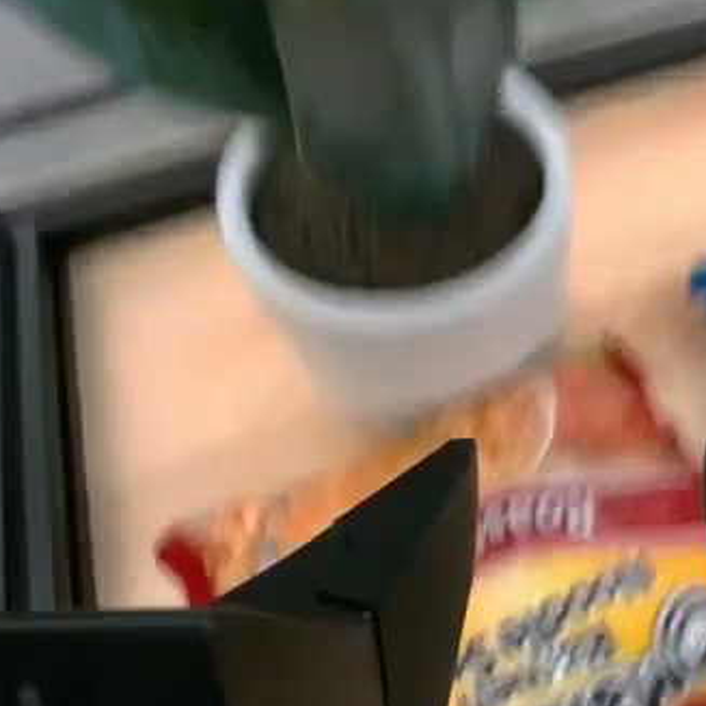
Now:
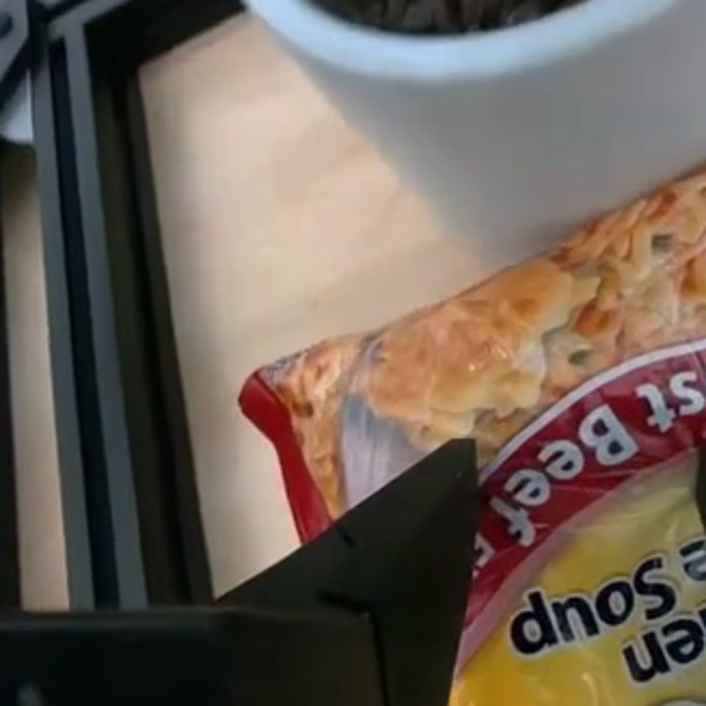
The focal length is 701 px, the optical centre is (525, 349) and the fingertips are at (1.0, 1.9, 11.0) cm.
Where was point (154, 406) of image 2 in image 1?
[66, 542]
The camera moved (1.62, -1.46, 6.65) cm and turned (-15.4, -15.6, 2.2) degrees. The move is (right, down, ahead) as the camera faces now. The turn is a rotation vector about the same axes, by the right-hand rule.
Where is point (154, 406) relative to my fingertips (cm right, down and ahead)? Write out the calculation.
Match in image 1: (66, 542)
Lens distortion: small
Without the rotation = (66, 542) rotated by (15.4, 15.6, -2.2) degrees = (317, 348)
Disparity in x = 317 - 154 = 163 px
Pixels from centre = 317 - 525 = -208 px
Depth = (focal length * move right - pixels from centre * move ahead) / disparity = (701 * 1.62 - (-208) * 6.65) / 163 = (1135.62 - (-1383.2)) / 163 = 2518.82 / 163 = 15.5 cm
Right of the camera = (x - centre x) * depth / focal length = (154 - 525) * 15.5 / 701 = -8.2 cm
Down from the camera = (y - centre y) * depth / focal length = (406 - 349) * 15.5 / 701 = 1.3 cm
Offset = (right, down, depth) - fingertips = (-8.2, 1.3, 15.5) - (1.0, 1.9, 11.0) = (-9.2, -0.6, 4.5) cm
Between the fingers? no
